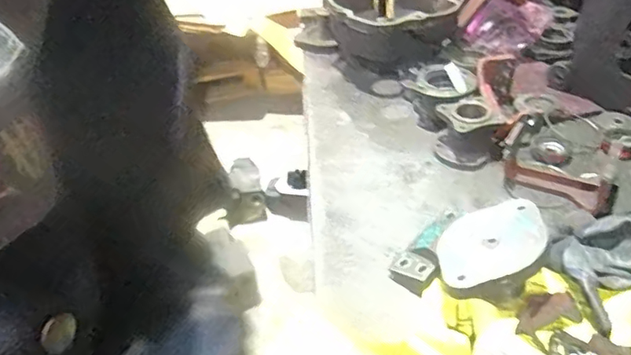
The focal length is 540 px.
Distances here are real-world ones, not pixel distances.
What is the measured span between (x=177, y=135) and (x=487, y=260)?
0.434 metres

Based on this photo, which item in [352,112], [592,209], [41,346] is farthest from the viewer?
[352,112]

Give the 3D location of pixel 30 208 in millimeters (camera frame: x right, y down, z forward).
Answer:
(-97, 11, 208)

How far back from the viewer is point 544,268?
67.9 centimetres

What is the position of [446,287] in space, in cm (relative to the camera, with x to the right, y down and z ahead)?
(16.9, 14.1, 67.2)

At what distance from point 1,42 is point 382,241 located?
2.198 feet

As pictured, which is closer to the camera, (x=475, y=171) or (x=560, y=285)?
(x=560, y=285)

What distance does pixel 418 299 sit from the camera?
68.2cm

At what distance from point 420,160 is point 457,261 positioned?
1.081 ft

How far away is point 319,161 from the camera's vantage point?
0.960 metres

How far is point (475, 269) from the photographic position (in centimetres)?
60.9

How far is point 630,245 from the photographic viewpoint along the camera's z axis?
2.208 feet

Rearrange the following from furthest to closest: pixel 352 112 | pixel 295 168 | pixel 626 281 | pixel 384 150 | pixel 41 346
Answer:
pixel 295 168 > pixel 352 112 > pixel 384 150 > pixel 626 281 > pixel 41 346

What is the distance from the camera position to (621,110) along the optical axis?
96.2 cm

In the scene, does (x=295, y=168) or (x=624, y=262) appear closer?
(x=624, y=262)

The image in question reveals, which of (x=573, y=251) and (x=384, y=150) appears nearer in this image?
(x=573, y=251)

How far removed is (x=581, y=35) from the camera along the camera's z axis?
1.011 meters

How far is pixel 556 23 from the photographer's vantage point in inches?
49.32

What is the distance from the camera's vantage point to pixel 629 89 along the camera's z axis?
95.5 cm

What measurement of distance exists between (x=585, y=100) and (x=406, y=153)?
0.390 metres

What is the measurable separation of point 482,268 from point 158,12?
0.458 metres

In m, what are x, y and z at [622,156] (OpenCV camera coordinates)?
(0.523, -0.037, 0.858)

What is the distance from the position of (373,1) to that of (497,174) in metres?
0.656
